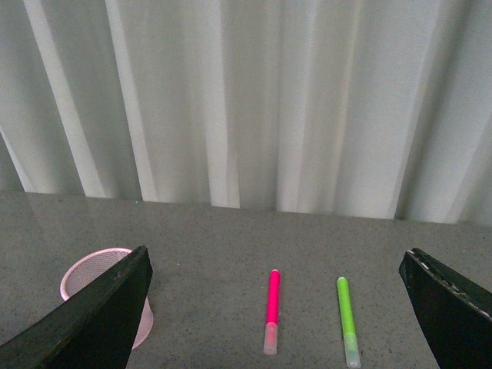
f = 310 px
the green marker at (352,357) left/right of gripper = Right.
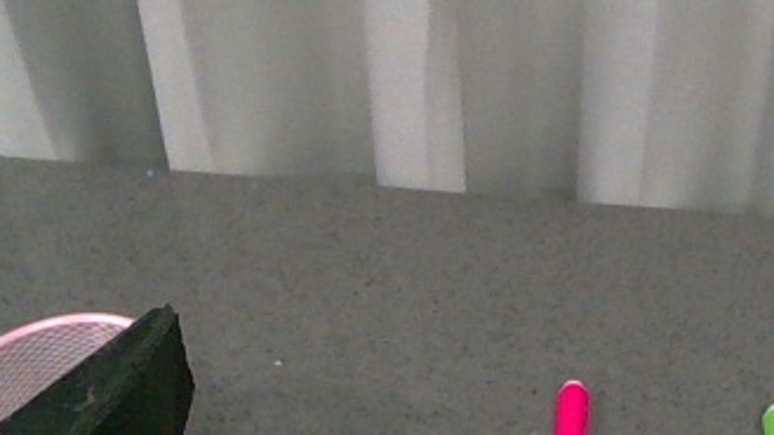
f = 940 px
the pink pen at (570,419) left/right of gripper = Right.
